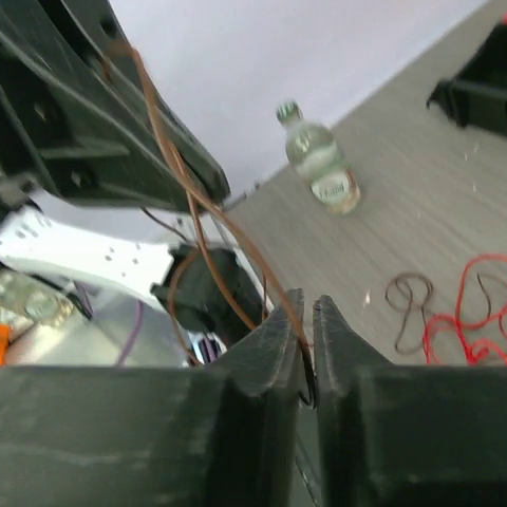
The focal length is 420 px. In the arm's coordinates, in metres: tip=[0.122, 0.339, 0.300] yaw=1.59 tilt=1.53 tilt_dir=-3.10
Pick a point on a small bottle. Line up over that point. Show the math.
Small bottle: pixel (316, 157)
Going straight down, the gripper lands at: (462, 454)
Error right in the picture: about -0.090 m
Error up in the picture: about 0.320 m
Picture right, in the arm's axes = (cos(yaw), sin(yaw)) = (cos(1.59), sin(1.59)) = (-0.019, 1.000)
Picture up, in the arm's axes = (-sin(yaw), cos(yaw)) = (-1.000, -0.019)
Move = error right * picture right + error up * picture up = -0.090 * (-0.019, 1.000) + 0.320 * (-1.000, -0.019) = (-0.318, -0.096) m
Goal = tip + move = (0.122, 0.339) + (-0.318, -0.096) = (-0.196, 0.243) m
Length of the move = sqrt((-0.318)^2 + (-0.096)^2) = 0.332 m
Lined up to begin with (within 0.02 m)? 0.332 >= 0.02, so no
